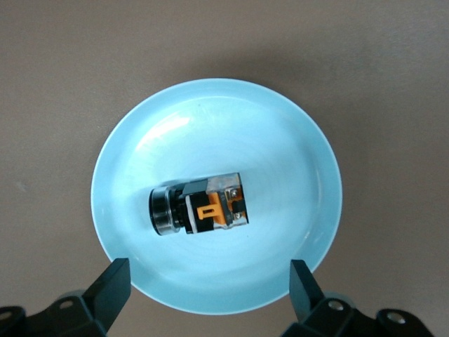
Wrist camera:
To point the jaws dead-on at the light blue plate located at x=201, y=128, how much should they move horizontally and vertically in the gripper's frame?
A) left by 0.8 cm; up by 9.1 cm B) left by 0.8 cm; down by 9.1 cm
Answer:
A
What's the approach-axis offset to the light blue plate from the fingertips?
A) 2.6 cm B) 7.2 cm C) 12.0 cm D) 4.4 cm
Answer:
D
